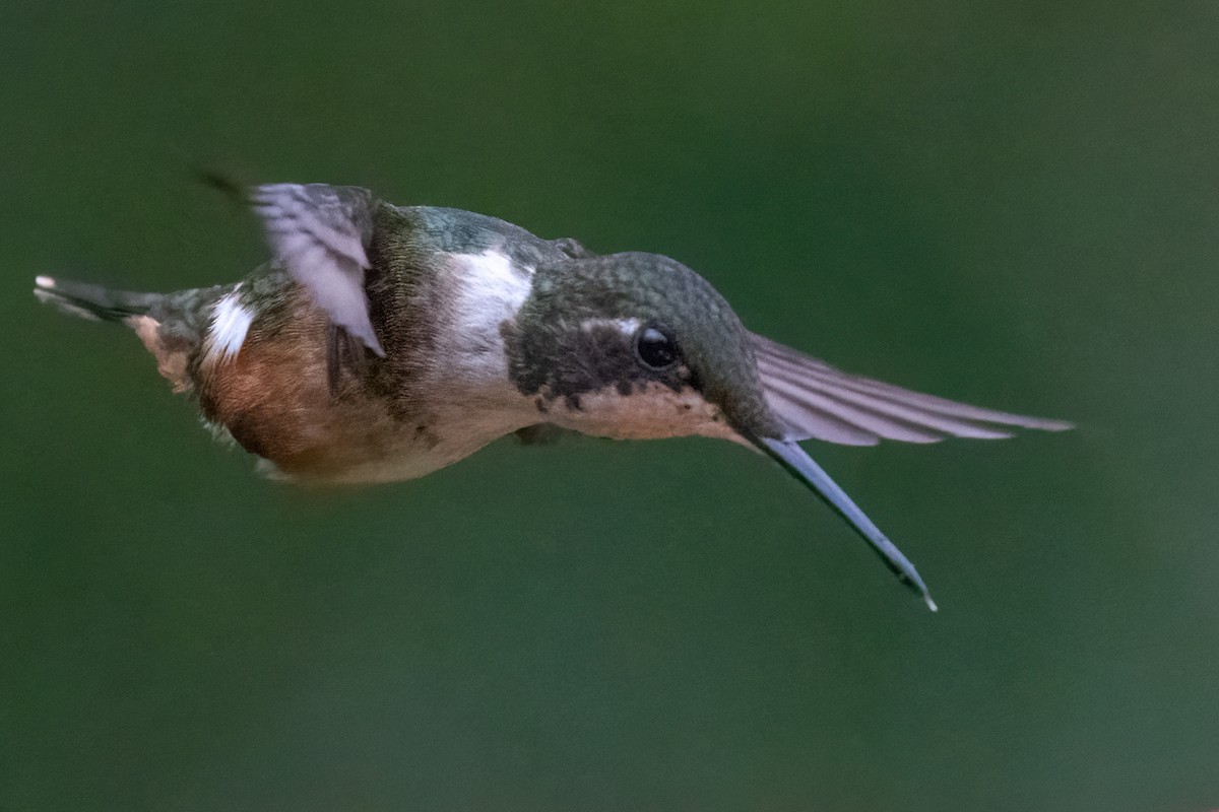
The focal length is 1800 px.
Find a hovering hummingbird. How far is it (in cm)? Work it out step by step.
Position in the image: (495, 352)
Opposite edges: (42, 286), (1066, 425)
Size in pixels = √((1066 − 42)² + (425 − 286)²) = 1033 px
Real size ≈ 6.9 cm
Distance from the camera = focal length × real size / size in pixels = 1800 × 6.9 / 1033 = 12.0 cm
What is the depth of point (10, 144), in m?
0.16
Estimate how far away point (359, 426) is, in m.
0.12
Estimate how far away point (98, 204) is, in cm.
16.2
